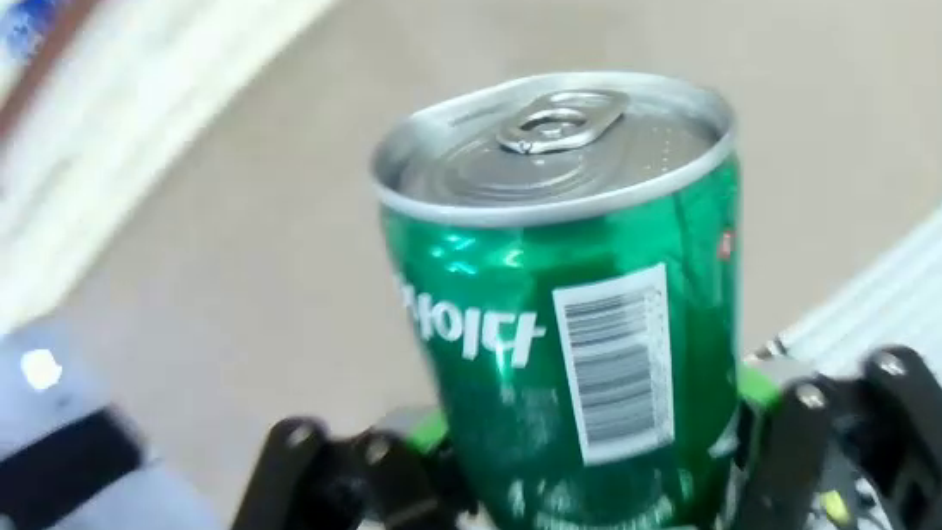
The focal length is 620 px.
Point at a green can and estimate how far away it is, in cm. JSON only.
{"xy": [569, 341], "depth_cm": 8.8}
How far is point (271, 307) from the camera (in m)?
0.39
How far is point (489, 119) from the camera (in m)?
0.12
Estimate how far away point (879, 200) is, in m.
0.38
